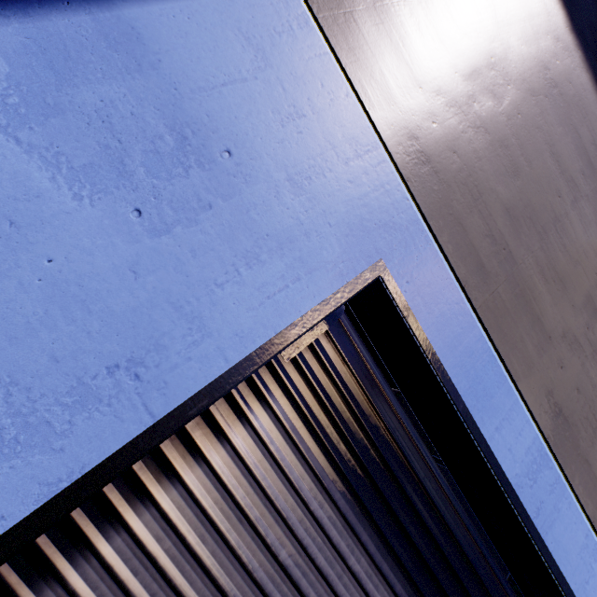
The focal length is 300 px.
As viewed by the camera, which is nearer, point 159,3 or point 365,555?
point 159,3

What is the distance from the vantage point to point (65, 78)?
46.1 inches

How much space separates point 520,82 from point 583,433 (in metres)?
2.84

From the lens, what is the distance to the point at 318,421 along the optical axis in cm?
177

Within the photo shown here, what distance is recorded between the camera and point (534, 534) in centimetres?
188

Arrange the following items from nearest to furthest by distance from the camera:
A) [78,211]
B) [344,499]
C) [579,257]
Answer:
[78,211] < [344,499] < [579,257]

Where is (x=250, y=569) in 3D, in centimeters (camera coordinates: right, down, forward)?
(-25, 139, 153)

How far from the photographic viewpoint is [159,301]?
121 cm

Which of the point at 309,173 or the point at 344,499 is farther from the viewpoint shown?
the point at 344,499

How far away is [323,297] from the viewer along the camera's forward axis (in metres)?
1.50

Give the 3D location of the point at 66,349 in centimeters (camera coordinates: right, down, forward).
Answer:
(-83, 18, 107)

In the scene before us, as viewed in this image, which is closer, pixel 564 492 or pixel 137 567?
pixel 137 567

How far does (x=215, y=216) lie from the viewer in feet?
4.40

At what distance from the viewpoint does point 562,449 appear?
2.11 meters

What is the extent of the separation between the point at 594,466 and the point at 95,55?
393 cm

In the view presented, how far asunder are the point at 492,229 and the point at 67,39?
253cm

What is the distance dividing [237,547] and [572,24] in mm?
5270

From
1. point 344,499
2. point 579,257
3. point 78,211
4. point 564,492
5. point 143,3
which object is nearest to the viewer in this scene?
point 78,211

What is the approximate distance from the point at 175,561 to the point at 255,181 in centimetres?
184

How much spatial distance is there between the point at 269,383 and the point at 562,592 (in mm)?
2367

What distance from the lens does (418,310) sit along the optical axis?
1.74 m

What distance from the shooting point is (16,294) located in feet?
3.39

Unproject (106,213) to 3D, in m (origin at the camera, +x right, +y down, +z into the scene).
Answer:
(-0.75, -0.33, 1.17)
